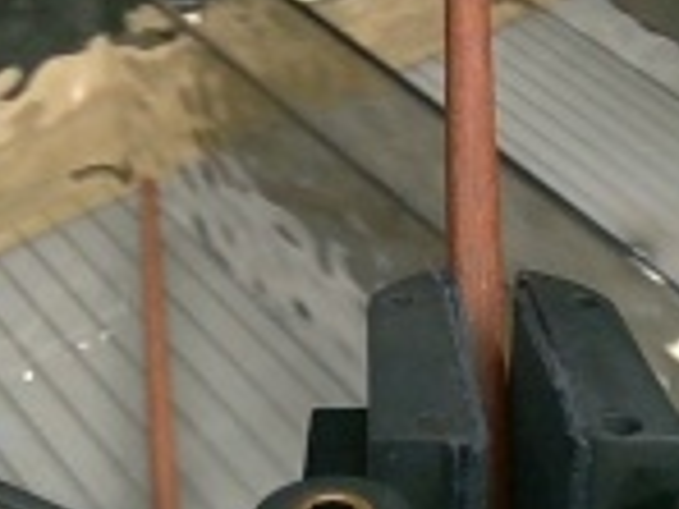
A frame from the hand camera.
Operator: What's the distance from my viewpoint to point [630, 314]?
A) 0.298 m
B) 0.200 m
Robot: B
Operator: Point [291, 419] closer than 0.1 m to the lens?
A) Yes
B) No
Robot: B
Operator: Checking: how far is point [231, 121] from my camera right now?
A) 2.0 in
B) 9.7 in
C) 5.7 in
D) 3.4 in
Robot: B
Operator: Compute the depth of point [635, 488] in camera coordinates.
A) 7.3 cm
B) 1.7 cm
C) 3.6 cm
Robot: A
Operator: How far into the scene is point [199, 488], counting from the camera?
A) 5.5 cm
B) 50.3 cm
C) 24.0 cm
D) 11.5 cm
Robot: C
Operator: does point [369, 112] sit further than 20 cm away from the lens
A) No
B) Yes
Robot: B
